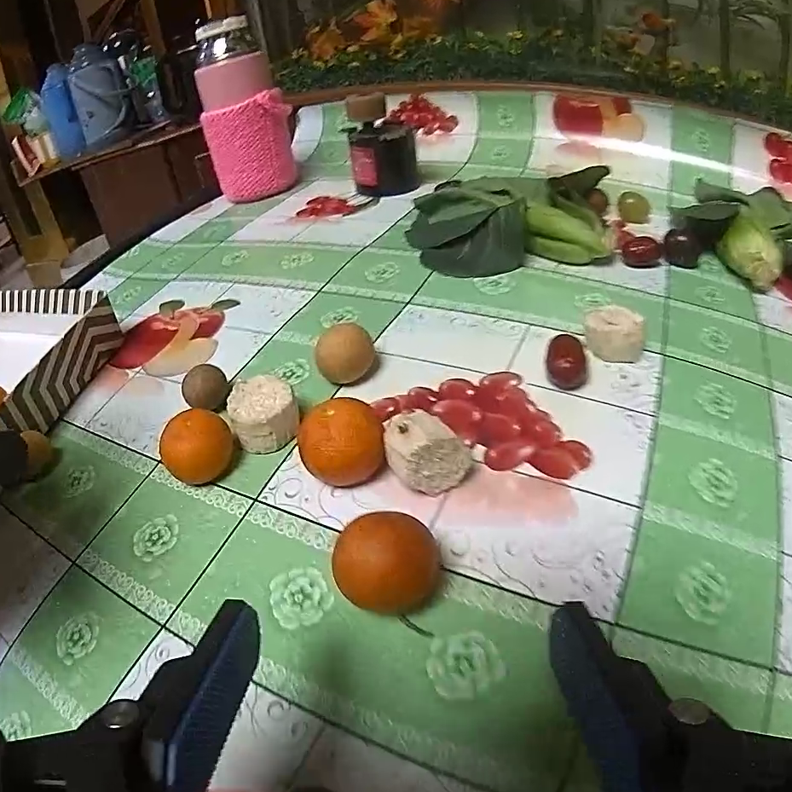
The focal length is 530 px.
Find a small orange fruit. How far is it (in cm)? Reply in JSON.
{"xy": [338, 433], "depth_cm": 17.8}
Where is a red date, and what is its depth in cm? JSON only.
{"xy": [566, 363], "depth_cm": 20.5}
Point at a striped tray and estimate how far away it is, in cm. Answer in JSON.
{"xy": [59, 383], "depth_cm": 24.1}
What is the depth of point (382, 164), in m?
0.373
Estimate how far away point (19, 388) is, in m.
0.213
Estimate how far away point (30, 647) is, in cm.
15.5
